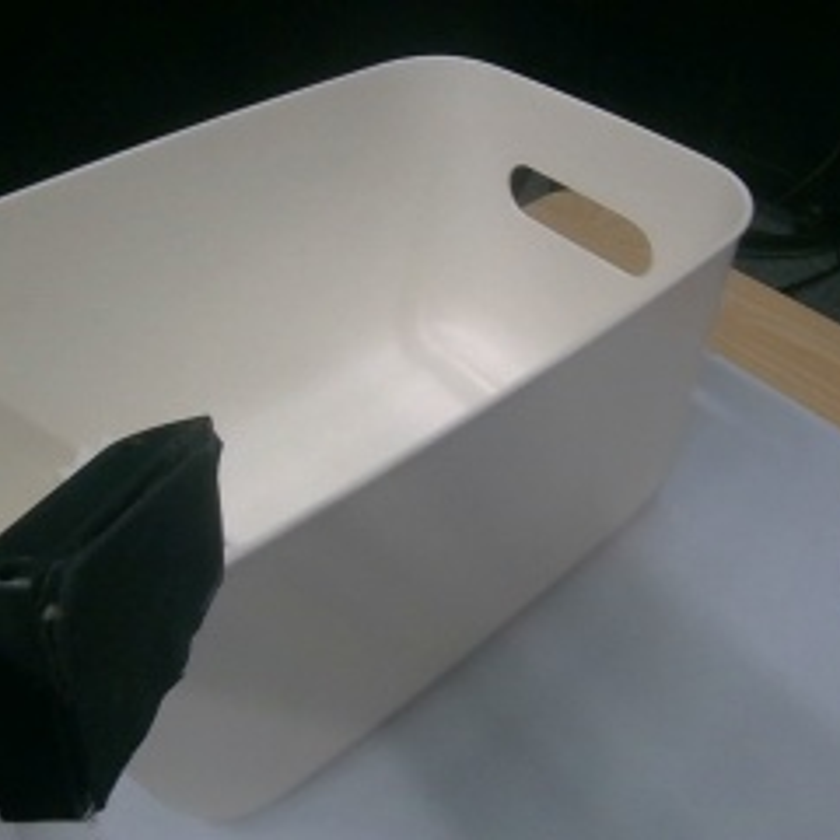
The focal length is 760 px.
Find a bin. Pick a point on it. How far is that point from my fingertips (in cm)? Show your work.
Where the fingertips would meet: pixel (517, 463), depth ~ 11.2 cm
Bin: pixel (418, 474), depth ~ 18.0 cm
Forward = object depth - fingertip depth = 18.0 - 11.2 = 6.8 cm
Right of the fingertips ~ -1.8 cm
Down from the fingertips ~ 0.7 cm
Distance = sqrt(forward**2 + right**2 + down**2) = sqrt(6.8**2 + (-1.8)**2 + 0.7**2) = 7.1 cm
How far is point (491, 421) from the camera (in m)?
0.189
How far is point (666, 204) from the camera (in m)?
0.281
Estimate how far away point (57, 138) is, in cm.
104.2
